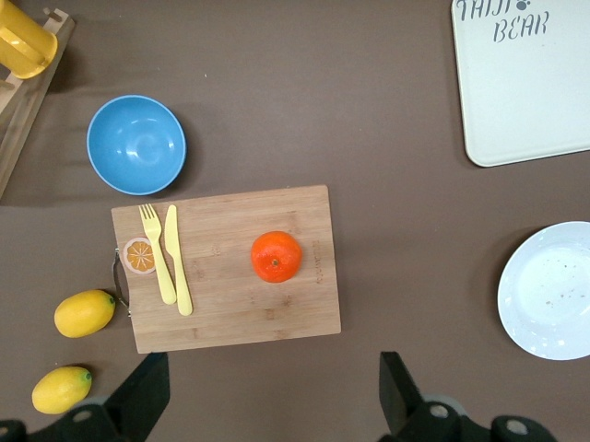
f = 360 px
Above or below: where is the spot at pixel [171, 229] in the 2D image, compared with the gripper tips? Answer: In the 2D image, the spot at pixel [171, 229] is above the gripper tips.
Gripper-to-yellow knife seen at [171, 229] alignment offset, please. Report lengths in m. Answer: About 0.18 metres to the left and 0.02 metres up.
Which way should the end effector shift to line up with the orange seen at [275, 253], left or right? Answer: Left!
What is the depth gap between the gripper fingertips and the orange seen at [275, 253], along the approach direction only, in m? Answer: 0.33 metres forward.
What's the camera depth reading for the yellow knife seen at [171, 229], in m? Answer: It's roughly 0.54 metres from the lens.
